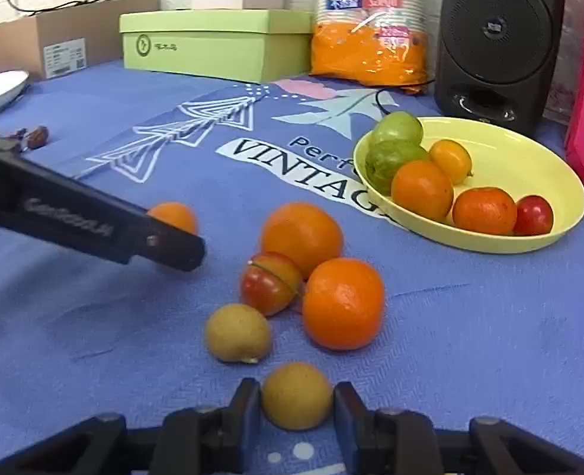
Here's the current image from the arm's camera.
What's the distance to the surface at (340, 212) from the camera position in cm? Number only. Answer: 29.4
What's the distance to the surface at (64, 344) from the camera position in cm? Number only. Answer: 18.7
What's the distance to the surface at (455, 21) from the camera position in cm? Number only. Answer: 39.7
What's the distance to the surface at (501, 60) from the camera position in cm? Number only. Answer: 38.2
What's the distance to the surface at (188, 29) from the camera position in cm? Number only. Answer: 53.5
